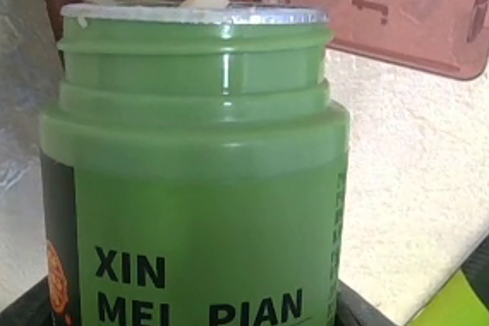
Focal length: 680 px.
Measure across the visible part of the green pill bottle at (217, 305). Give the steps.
Physical size ~ 4.4 cm
Endpoints: (52, 305), (333, 305)
Apparent size = 333 - 52 = 281 px
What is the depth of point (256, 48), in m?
0.088
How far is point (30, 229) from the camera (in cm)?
17.3
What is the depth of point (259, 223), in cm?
9.1
